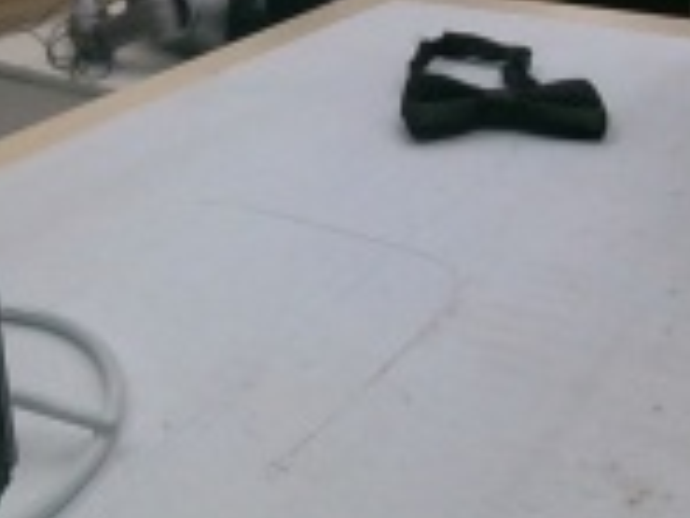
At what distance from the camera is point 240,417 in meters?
0.30

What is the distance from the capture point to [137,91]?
627 millimetres

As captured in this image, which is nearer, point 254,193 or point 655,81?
point 254,193

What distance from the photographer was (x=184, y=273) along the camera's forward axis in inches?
15.10

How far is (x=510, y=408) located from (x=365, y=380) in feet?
0.15

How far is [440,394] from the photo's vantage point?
30.8cm

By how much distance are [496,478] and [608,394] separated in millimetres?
52

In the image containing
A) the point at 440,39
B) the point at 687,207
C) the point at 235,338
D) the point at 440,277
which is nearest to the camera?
the point at 235,338

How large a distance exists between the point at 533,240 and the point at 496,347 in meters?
0.08

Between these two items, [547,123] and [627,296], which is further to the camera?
[547,123]

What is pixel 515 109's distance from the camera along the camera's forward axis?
48.4 cm

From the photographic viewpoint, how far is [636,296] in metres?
0.35

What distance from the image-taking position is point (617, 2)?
2190 mm

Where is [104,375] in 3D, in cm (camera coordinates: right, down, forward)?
(-7.5, 3.6, 32.2)

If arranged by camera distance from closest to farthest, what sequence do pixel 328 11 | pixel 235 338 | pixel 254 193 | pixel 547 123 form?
pixel 235 338, pixel 254 193, pixel 547 123, pixel 328 11

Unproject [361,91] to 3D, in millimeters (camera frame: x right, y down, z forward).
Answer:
(9, -92, 553)

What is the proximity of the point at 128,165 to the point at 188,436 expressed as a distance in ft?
0.68

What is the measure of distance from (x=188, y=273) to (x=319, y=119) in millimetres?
162

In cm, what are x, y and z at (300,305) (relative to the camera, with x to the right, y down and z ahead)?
(-1.5, 1.6, 35.7)

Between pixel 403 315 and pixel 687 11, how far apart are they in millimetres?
1973

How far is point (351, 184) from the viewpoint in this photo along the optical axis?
444mm

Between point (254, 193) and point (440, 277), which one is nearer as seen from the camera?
point (440, 277)

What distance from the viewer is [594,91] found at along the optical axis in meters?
0.49
